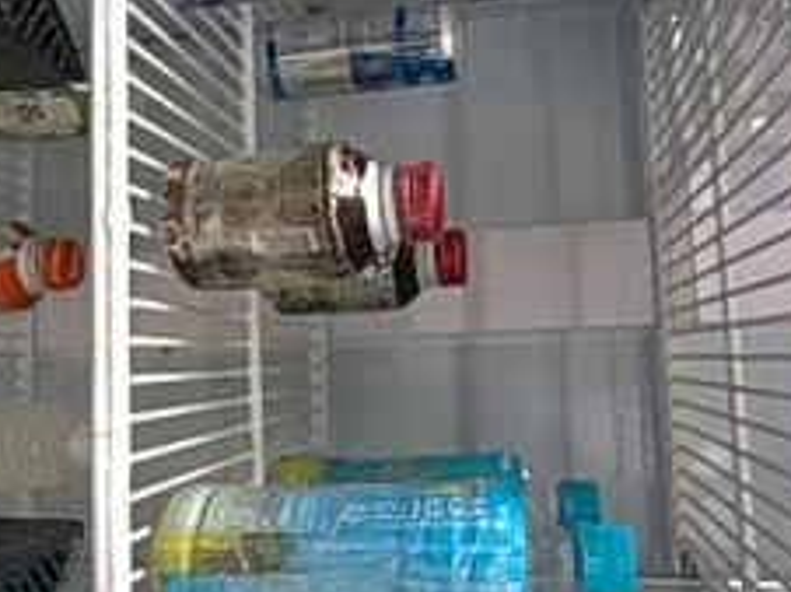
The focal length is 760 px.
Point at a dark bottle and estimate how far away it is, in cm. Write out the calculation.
Pixel: (281, 218)
Edges: (162, 234), (443, 197)
Span in the image = sqrt((443 - 162)**2 + (234 - 197)**2) = 283 px
Real span ~ 12.9 cm
Distance from the camera = focal length * real span / span in the image = 760 * 12.9 / 283 = 34.6 cm
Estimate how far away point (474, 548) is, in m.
0.304
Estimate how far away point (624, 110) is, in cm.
62.0
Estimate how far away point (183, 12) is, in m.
0.385
